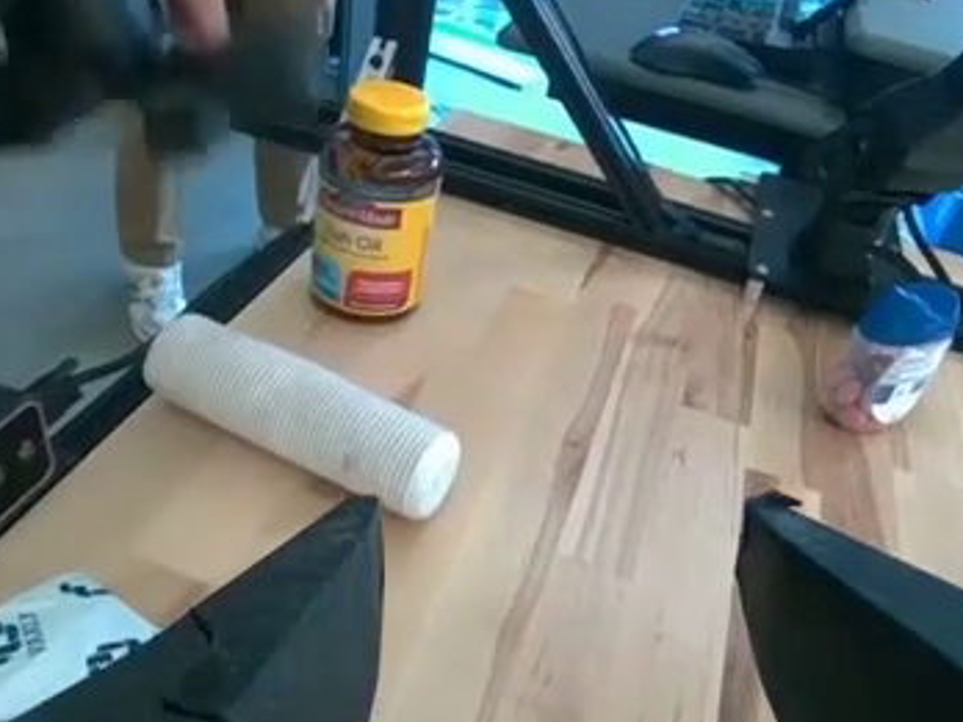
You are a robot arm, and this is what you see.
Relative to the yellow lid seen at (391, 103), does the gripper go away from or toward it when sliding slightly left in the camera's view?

toward

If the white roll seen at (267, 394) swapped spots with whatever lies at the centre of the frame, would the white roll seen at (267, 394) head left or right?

right

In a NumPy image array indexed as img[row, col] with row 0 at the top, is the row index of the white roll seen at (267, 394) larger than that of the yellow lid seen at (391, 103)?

yes

